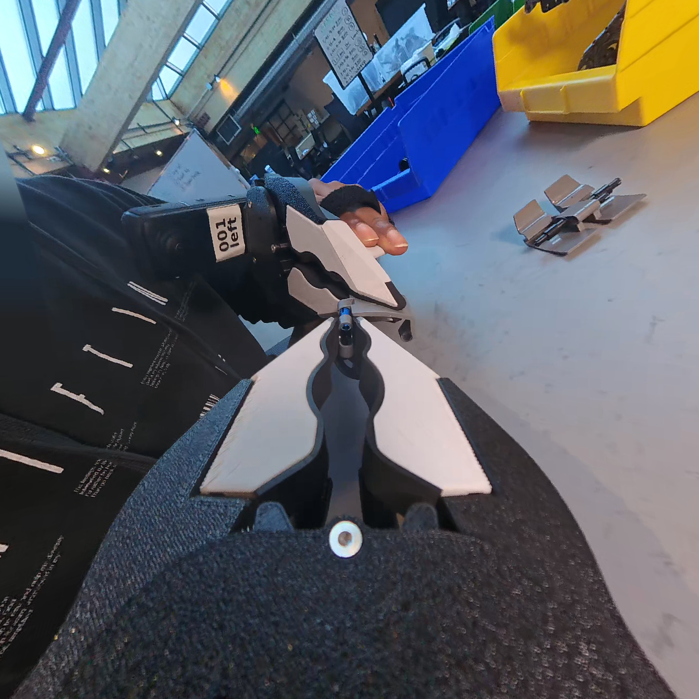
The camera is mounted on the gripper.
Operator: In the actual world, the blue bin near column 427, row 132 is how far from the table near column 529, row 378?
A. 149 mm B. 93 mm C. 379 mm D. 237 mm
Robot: C.
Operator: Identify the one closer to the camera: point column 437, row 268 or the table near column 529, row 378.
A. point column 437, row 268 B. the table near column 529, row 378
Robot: B.
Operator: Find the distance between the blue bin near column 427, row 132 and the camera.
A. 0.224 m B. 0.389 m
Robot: B.
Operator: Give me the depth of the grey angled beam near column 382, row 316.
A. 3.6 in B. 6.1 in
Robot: B.
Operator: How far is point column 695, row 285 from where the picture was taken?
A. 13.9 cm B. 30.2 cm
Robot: A.
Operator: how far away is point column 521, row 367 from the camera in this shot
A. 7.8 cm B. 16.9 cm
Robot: B.
